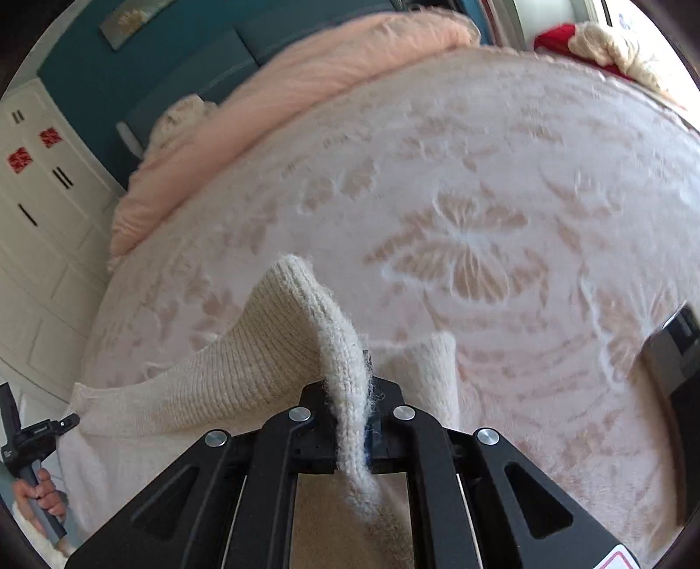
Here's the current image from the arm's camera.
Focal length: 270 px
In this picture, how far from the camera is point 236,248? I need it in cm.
Looks like 36.0 centimeters.
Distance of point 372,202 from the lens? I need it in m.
That's 0.287 meters.
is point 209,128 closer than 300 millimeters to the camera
no
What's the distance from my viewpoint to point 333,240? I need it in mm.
Maybe 276 millimeters.
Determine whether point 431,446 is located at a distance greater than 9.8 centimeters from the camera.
no
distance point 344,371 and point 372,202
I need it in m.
They're about 0.233 meters apart.
